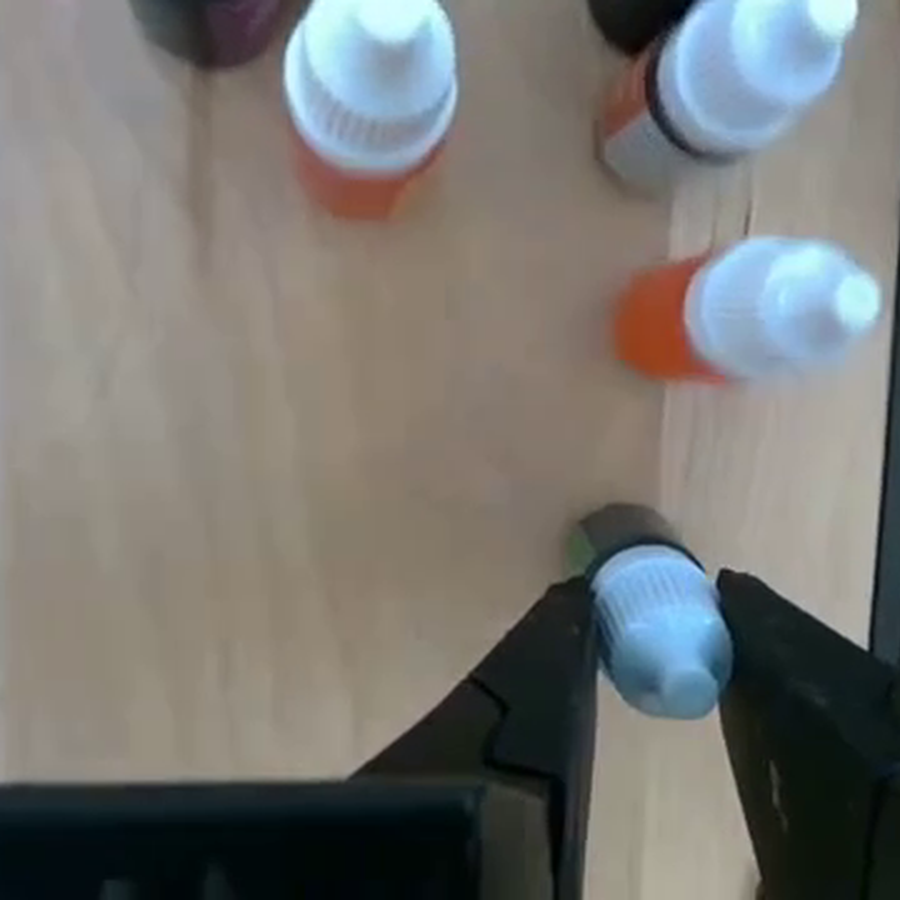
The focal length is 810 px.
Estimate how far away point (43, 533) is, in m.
0.108
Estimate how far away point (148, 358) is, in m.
0.110
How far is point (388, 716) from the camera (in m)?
0.126
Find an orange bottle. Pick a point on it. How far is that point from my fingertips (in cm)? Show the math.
Where the fingertips would meet: at (646, 601), depth ≈ 11.0 cm
Orange bottle: at (746, 313), depth ≈ 9.6 cm
Ahead = object depth − fingertip depth = 9.6 − 11.0 = -1.4 cm
Right of the fingertips ≈ 1.1 cm
Down from the fingertips ≈ -3.6 cm
Distance = √(ahead² + right² + down²) = √((-1.4)² + 1.1² + (-3.6)²) = 4.0 cm
